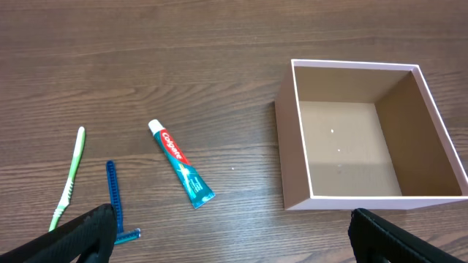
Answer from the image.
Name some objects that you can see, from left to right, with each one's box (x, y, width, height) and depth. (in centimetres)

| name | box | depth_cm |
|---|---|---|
| green toothbrush | [49, 126, 37, 106] | 31.4 |
| teal toothpaste tube | [148, 119, 67, 90] | 32.5 |
| beige open box | [275, 59, 193, 151] | 39.2 |

